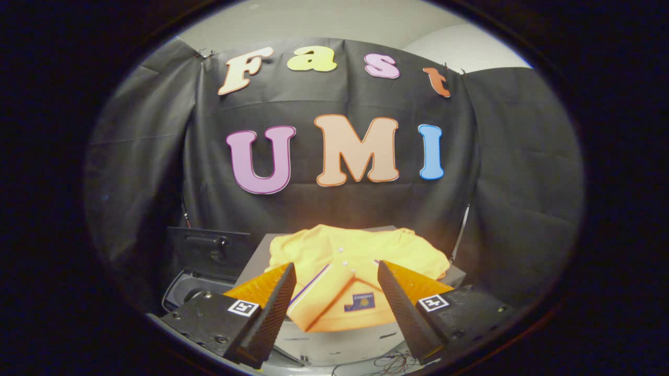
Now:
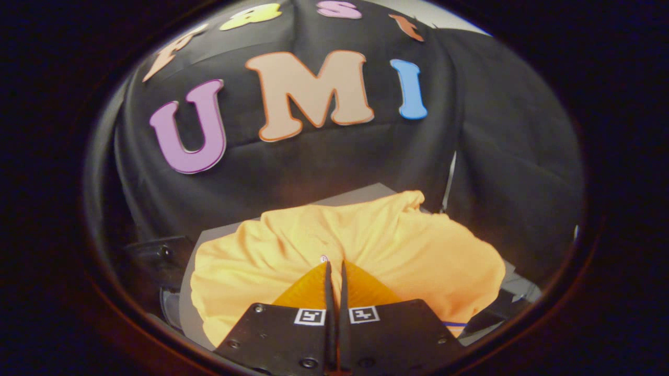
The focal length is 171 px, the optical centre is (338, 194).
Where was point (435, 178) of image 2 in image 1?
[444, 232]
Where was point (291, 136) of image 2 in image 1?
[338, 185]
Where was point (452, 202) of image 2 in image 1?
[460, 253]
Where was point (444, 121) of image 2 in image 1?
[458, 181]
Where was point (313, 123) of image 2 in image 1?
[354, 178]
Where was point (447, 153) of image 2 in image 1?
[458, 210]
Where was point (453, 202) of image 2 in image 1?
[462, 253]
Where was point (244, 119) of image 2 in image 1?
[307, 164]
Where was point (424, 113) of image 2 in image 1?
[441, 173]
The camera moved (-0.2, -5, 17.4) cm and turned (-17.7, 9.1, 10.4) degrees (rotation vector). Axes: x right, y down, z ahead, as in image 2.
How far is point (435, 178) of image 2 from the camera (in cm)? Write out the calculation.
Match in image 1: (444, 232)
Lens distortion: too large to triangulate
Depth ≈ 76.7 cm
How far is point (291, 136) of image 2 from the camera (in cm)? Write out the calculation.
Match in image 1: (338, 185)
Lens distortion: too large to triangulate
Depth ≈ 43.4 cm
